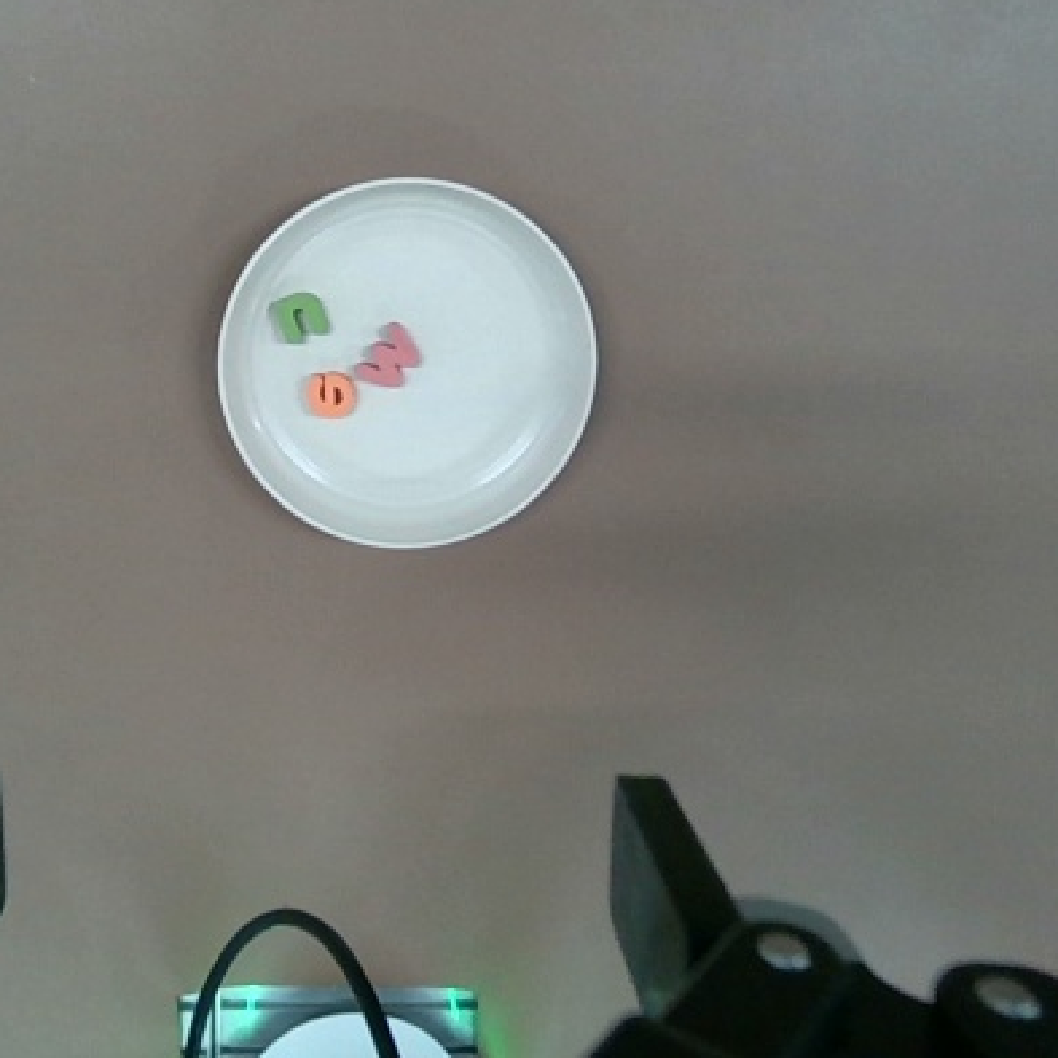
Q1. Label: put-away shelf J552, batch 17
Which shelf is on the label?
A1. Shelf J552

Q2. the beige plate at (x=514, y=471) how wide
Measure in meters. Round it.
A2. approx. 0.20 metres

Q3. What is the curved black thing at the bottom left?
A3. It is a black cable.

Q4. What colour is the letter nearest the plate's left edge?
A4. It is green.

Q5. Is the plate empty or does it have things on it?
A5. The plate has a few small things on it.

Q6. Work out how far the beige plate at (x=514, y=471) is from the camera's viewpoint. Measure in meters. Round it.
A6. approx. 0.57 metres

